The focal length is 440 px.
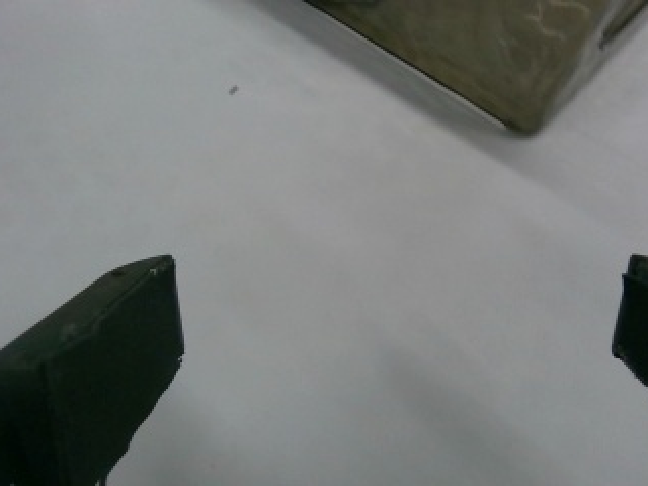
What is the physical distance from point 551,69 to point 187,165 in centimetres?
16.1

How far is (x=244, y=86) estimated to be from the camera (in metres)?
0.229

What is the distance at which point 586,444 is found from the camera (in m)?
0.143

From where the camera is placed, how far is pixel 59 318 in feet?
0.220

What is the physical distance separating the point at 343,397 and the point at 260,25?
20.5 cm

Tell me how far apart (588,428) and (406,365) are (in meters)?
0.066

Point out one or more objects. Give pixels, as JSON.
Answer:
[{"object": "wire basket", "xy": [505, 49]}]

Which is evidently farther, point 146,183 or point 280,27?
point 280,27

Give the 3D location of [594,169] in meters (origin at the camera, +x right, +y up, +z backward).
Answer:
(0.124, 0.034, -0.192)

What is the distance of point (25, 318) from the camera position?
18.0cm

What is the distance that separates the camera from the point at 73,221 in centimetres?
20.0

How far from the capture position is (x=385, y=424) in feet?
0.499

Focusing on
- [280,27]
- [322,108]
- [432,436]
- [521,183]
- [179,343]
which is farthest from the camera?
[280,27]

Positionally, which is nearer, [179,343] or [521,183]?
[179,343]

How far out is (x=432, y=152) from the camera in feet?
0.663

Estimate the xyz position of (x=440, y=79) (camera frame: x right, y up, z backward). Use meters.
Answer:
(0.058, 0.081, -0.214)

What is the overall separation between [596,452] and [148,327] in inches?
5.89

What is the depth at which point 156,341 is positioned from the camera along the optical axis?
80 mm
